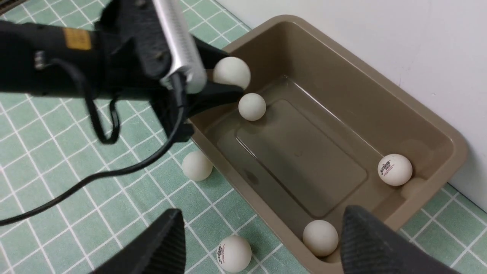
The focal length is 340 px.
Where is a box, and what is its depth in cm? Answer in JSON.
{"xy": [296, 159], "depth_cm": 47.2}
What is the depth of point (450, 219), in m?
0.43
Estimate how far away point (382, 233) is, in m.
0.09
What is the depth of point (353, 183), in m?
0.45
